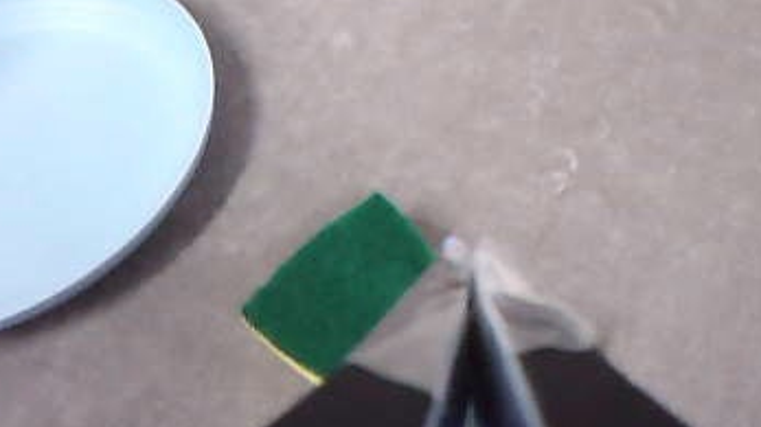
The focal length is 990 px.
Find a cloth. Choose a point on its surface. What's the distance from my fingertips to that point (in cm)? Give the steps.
Where the fingertips would meet: pixel (472, 273), depth ≈ 13.4 cm
Cloth: pixel (334, 287), depth ≈ 34.9 cm
Ahead = object depth − fingertip depth = 34.9 − 13.4 = 21.5 cm
Right of the fingertips ≈ -4.9 cm
Down from the fingertips ≈ 4.7 cm
Total distance = √(ahead² + right² + down²) = √(21.5² + (-4.9)² + 4.7²) = 22.5 cm
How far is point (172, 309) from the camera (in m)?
0.39
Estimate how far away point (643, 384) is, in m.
0.36
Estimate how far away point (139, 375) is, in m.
0.37
